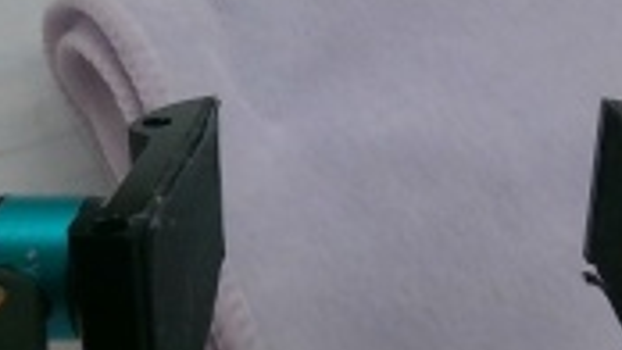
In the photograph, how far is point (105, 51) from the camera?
13.8cm

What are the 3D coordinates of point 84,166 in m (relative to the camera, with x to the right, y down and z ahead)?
(-0.044, -0.002, 0.154)

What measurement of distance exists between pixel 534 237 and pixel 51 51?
108 mm

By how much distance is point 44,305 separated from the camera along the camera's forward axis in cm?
7.3

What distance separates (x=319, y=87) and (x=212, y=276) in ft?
0.29

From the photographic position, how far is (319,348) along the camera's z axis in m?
0.13

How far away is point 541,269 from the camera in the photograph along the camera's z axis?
16.2 cm

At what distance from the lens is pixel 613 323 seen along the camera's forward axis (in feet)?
0.51

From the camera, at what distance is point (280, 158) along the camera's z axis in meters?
0.16

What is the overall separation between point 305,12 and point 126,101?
6.1 cm

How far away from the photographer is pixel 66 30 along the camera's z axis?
0.15 metres

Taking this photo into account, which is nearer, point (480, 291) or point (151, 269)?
point (151, 269)

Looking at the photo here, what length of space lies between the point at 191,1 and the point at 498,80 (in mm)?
78

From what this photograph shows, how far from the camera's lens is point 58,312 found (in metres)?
0.08

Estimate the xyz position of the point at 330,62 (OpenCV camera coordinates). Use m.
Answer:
(0.005, -0.027, 0.182)

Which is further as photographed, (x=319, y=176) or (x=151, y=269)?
(x=319, y=176)

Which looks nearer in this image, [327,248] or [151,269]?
[151,269]

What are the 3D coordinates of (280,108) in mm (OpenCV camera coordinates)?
(-7, -15, 171)

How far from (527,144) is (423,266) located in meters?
0.05

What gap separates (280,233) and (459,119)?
60 millimetres

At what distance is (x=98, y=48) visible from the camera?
13.8 cm
